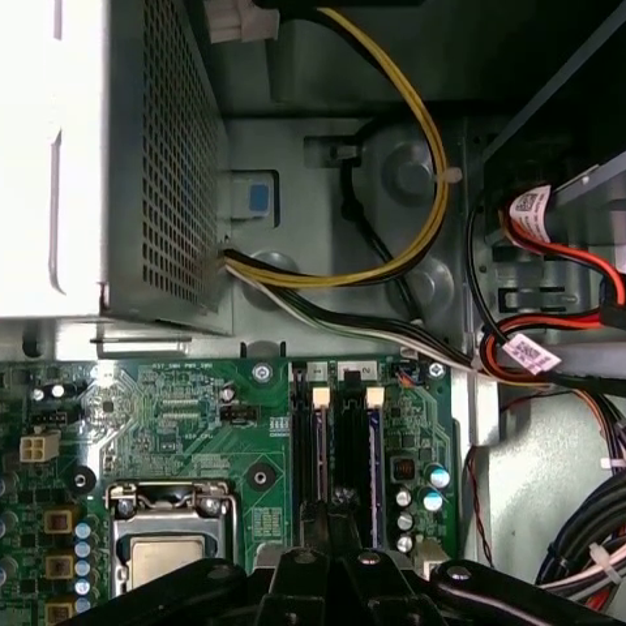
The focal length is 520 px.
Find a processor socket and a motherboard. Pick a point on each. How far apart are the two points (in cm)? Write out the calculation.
Processor socket: at (170, 524), depth ≈ 20.9 cm
Motherboard: at (68, 483), depth ≈ 21.5 cm
Offset across the image ≈ 4.7 cm
Depth offset = 21.5 − 20.9 = 0.6 cm
Straight-line distance = √(offset across the image² + depth offset²) = √(4.7² + 0.6²) = 4.7 cm
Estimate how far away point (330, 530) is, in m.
0.135
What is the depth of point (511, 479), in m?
0.230
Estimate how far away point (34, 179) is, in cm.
7.8
